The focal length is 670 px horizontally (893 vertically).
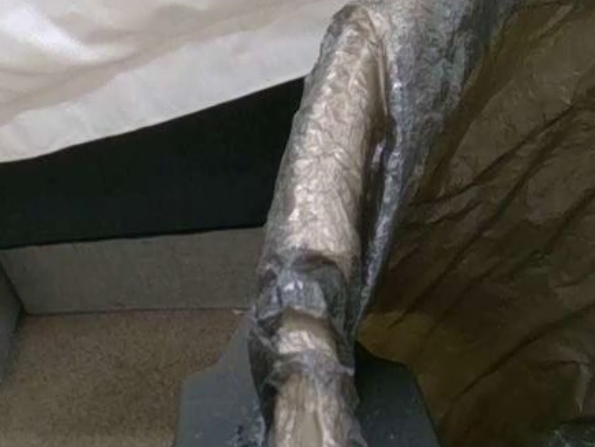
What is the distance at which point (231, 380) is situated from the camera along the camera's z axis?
0.13 m

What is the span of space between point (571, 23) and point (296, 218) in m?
0.10

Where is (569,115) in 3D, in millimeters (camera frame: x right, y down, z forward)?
(73, -21, 189)

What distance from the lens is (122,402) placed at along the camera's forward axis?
674 millimetres

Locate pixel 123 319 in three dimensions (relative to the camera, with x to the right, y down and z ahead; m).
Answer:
(-0.202, 0.082, 0.750)

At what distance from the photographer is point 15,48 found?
416mm

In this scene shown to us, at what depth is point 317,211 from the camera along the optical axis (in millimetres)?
117

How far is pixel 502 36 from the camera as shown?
0.16 m

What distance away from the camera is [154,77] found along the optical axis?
1.447 feet

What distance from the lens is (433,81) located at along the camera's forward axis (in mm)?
140

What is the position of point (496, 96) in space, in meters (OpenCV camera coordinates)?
(0.050, -0.024, 0.178)

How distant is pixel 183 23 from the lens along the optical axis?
41.2 centimetres

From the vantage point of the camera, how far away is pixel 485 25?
0.15 metres

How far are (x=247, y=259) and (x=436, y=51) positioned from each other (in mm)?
591
